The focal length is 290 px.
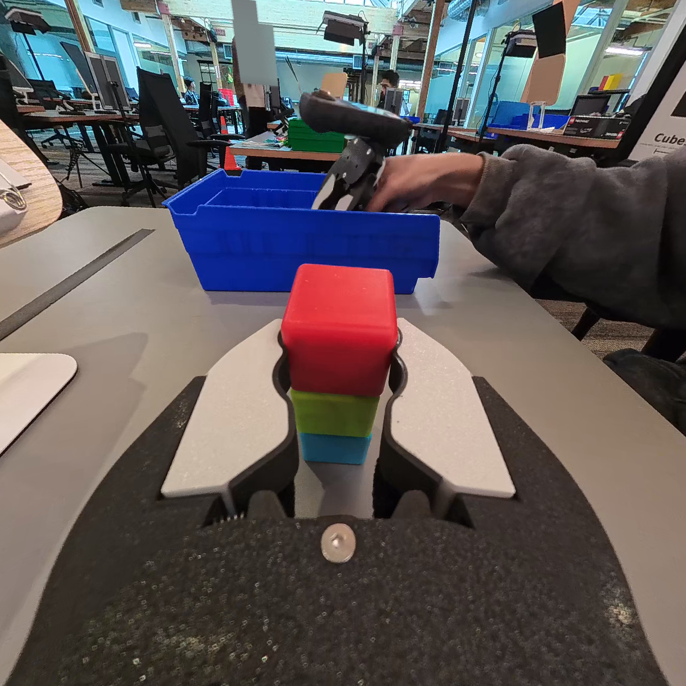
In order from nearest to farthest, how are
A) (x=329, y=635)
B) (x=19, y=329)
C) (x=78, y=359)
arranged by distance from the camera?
(x=329, y=635) → (x=78, y=359) → (x=19, y=329)

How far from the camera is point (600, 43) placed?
12.195ft

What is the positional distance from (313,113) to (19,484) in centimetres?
37.4

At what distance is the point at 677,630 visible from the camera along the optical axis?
0.135 metres

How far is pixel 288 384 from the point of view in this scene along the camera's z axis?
0.353ft

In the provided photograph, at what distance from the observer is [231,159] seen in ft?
5.941

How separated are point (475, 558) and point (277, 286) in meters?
0.340

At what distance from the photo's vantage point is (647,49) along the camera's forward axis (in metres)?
3.747

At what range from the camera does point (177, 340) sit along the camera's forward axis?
280 mm

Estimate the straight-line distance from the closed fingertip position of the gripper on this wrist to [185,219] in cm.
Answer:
24.3

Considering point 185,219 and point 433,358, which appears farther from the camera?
point 185,219

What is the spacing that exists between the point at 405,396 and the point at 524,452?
1.23 inches

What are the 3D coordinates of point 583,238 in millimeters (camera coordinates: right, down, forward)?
(281, -122, 336)

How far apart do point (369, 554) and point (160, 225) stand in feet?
2.078

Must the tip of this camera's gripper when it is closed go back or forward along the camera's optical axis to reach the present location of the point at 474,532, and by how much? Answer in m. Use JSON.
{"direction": "back", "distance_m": 0.093}

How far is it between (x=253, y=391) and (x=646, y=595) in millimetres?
220

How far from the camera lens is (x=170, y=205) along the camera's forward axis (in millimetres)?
284

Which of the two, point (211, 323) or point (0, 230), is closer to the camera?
point (0, 230)

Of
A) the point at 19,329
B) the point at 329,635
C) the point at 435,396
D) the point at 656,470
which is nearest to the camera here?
the point at 329,635

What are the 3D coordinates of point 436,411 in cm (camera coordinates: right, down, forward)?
(2.6, 1.9, 7.9)

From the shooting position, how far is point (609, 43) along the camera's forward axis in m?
3.667

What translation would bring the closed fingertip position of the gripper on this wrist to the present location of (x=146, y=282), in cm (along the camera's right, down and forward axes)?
(-24.7, -6.7, 22.0)

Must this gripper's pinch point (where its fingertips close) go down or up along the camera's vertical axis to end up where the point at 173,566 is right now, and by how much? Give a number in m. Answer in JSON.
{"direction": "down", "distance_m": 0.045}

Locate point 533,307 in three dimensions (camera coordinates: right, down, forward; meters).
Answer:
(0.244, -0.046, 0.367)

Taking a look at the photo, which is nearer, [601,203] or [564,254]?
[601,203]

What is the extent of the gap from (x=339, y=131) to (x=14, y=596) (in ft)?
1.366

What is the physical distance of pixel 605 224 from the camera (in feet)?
1.067
